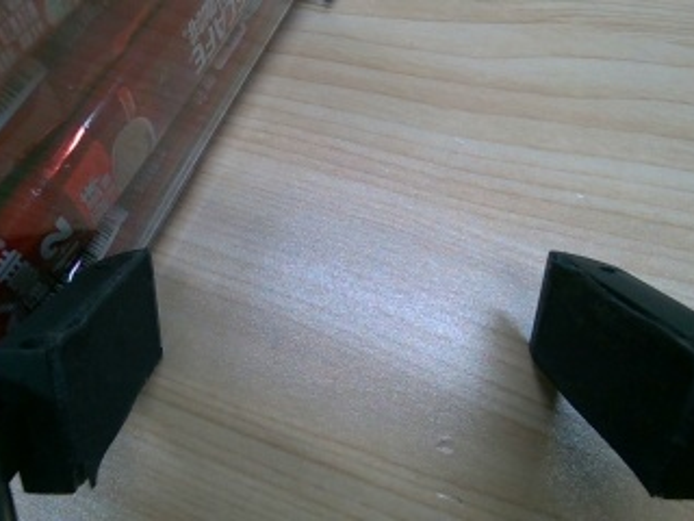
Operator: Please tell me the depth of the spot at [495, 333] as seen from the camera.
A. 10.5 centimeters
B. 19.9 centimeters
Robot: A
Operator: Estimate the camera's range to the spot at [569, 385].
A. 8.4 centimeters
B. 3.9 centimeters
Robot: A
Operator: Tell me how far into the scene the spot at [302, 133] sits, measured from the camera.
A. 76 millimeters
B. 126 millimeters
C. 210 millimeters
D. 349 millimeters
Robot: B
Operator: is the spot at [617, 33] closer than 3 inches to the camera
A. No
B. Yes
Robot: A
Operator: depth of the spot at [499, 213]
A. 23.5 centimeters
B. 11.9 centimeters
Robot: B
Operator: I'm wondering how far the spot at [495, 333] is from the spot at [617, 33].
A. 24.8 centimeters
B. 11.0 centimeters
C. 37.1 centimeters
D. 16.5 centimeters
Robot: B
